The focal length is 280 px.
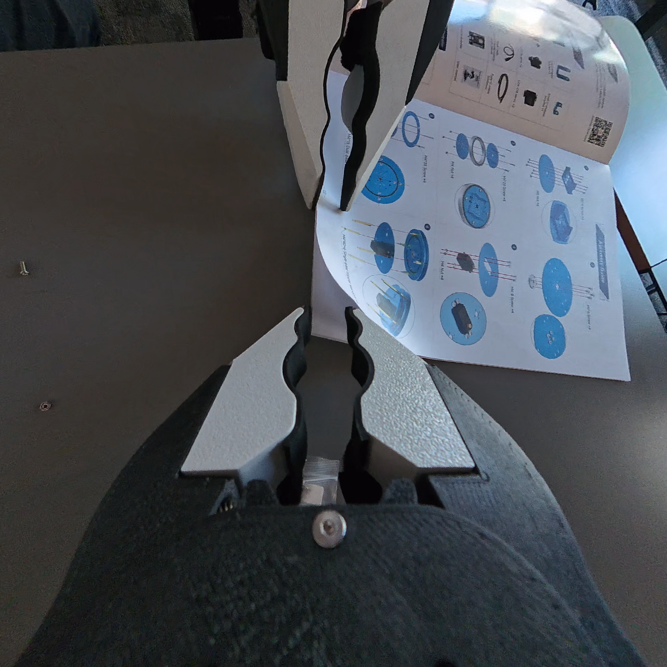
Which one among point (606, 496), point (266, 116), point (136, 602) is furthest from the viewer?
point (606, 496)

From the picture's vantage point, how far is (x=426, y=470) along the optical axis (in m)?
0.06

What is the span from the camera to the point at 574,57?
0.842 feet

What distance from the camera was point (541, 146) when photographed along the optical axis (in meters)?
0.26

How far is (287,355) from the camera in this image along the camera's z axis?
0.10 m

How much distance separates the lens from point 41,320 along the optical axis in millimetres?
145

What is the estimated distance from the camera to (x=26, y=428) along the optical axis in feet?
0.45

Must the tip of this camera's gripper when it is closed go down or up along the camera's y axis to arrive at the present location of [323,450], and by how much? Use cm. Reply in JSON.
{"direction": "down", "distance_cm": 8.4}

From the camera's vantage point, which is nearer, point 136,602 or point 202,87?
point 136,602

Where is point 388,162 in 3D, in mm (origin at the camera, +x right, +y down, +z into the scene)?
(41, -130, 212)

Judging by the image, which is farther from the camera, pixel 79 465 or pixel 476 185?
pixel 476 185

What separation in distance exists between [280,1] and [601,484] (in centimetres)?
35.7

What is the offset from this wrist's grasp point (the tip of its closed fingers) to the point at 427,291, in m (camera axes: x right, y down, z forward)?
(0.070, -0.017, 0.051)

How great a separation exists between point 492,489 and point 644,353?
0.31 metres

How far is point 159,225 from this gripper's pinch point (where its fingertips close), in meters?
0.12

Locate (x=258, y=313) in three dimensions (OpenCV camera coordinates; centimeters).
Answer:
(-4.6, -1.2, 17.3)

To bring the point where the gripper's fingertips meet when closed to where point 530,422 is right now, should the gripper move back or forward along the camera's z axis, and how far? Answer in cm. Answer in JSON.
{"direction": "forward", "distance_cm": 5.7}

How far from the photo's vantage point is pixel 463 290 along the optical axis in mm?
213

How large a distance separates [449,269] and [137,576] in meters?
0.22

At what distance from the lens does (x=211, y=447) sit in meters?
0.07

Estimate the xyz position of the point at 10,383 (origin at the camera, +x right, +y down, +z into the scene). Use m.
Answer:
(-0.160, 0.024, 0.138)

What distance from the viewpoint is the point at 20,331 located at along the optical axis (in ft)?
0.47

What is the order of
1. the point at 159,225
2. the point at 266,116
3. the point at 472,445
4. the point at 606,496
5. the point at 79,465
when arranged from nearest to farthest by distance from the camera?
the point at 472,445, the point at 79,465, the point at 159,225, the point at 266,116, the point at 606,496

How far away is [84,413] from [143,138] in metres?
0.16

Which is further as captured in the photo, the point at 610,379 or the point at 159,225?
the point at 610,379

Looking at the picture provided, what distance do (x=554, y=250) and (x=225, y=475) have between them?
298 millimetres

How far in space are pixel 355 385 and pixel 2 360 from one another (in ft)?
0.61
